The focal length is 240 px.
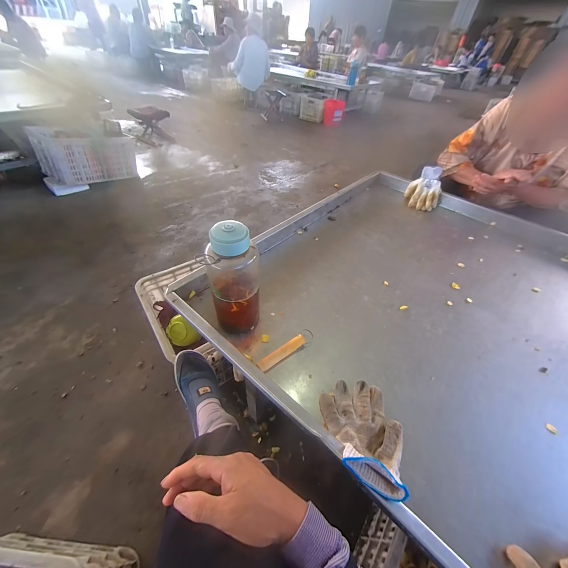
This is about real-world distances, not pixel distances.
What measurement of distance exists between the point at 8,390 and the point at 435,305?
129.8 centimetres

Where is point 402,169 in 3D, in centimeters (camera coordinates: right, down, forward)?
(108.0, -105.2, 222.9)

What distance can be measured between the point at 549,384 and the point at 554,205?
2.729ft

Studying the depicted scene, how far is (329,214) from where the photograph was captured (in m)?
0.925

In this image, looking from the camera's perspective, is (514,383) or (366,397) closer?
(366,397)

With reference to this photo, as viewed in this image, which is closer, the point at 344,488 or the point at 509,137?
the point at 344,488

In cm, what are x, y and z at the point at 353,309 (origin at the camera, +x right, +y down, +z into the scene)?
(17.3, 6.5, 60.8)

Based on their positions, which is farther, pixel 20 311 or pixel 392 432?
pixel 20 311

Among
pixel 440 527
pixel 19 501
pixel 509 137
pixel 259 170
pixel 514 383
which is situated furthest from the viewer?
pixel 259 170

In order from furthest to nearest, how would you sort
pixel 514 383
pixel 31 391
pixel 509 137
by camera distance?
pixel 509 137, pixel 31 391, pixel 514 383

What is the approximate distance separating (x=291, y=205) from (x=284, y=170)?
699 millimetres

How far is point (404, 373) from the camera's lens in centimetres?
49.4

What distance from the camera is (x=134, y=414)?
2.463ft

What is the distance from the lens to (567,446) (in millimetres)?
424

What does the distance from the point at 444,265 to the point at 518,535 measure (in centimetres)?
60.0

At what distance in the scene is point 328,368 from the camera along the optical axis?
49.7 centimetres

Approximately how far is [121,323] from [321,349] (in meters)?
0.848

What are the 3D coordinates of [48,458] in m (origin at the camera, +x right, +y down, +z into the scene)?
(-0.638, 0.473, 0.662)

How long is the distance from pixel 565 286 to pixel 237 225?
0.986 metres

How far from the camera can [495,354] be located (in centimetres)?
54.3

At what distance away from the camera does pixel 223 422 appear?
0.437 meters

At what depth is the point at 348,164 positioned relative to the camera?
2356 millimetres

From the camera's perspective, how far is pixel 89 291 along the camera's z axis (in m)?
1.073
